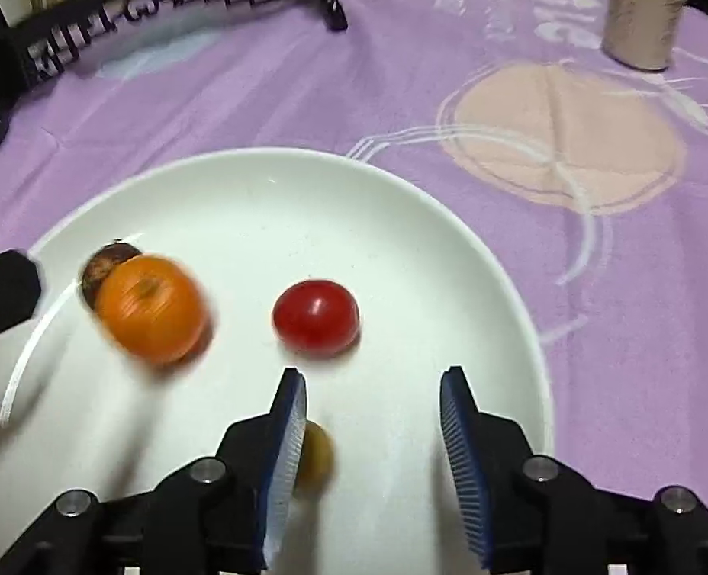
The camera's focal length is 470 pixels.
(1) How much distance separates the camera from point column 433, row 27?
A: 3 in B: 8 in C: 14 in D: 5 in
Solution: C: 14 in
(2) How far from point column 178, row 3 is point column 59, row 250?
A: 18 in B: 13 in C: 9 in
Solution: B: 13 in
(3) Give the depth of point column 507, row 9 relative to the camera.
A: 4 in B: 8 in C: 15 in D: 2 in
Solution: C: 15 in
